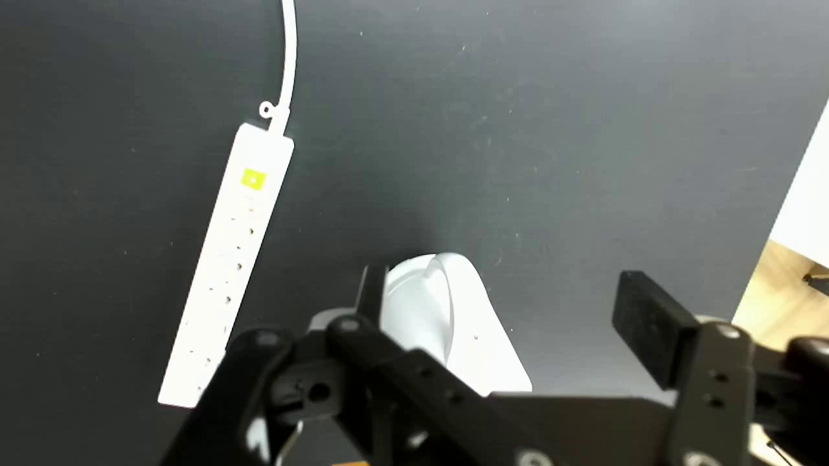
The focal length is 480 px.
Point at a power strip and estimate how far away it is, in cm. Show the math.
Pixel: (226, 265)
Opposite edges: (216, 198), (270, 215)
Span in the image = √((270 − 216)² + (215 − 198)²) = 57 px
True span ≈ 5.3 cm
Distance from the camera = focal length × true span ÷ span in the image = 480 × 5.3 ÷ 57 = 44.6 cm
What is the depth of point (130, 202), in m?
0.456
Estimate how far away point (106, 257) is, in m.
0.474
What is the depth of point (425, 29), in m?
0.443
